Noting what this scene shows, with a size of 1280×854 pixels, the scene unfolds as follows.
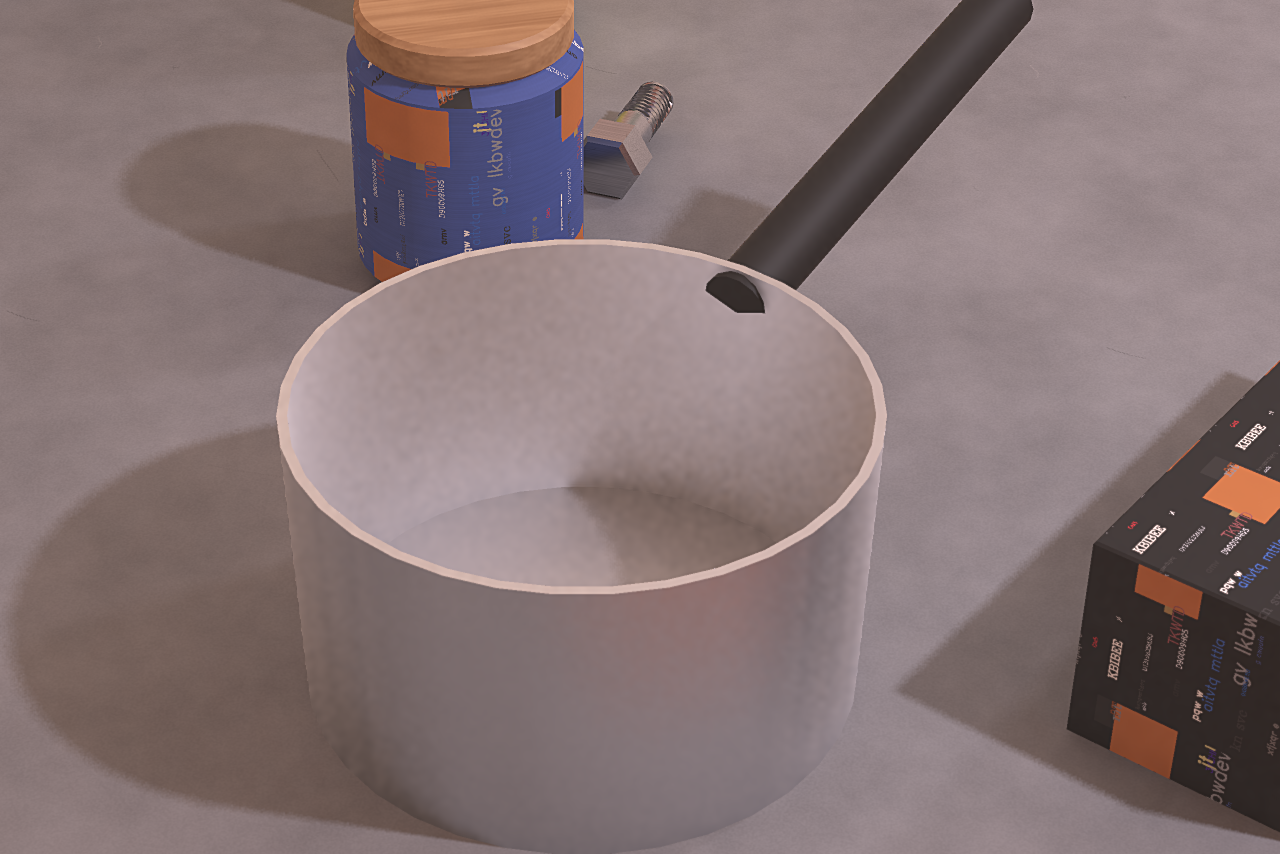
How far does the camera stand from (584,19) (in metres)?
1.13

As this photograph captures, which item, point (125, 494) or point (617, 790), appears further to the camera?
point (125, 494)

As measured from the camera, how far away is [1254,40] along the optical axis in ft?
3.67

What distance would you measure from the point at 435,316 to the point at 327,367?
46 mm

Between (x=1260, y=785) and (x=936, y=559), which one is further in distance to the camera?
(x=936, y=559)

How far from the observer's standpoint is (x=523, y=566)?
0.82m

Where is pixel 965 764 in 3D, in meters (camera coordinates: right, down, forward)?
(0.094, 0.097, 0.758)

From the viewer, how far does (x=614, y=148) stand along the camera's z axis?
3.263ft

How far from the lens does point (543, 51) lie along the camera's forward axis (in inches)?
35.31

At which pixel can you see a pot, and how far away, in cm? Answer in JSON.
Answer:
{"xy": [603, 482], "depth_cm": 85.4}

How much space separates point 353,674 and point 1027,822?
7.58 inches

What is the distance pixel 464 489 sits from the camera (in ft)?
2.77

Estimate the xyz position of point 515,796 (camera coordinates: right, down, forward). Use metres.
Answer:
(-0.034, 0.100, 0.716)

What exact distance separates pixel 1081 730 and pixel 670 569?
0.453 feet

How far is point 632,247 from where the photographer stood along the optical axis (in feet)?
2.63

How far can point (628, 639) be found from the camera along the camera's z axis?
2.231 feet

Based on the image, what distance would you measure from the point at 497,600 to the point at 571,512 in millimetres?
172

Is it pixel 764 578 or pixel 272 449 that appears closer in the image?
pixel 764 578
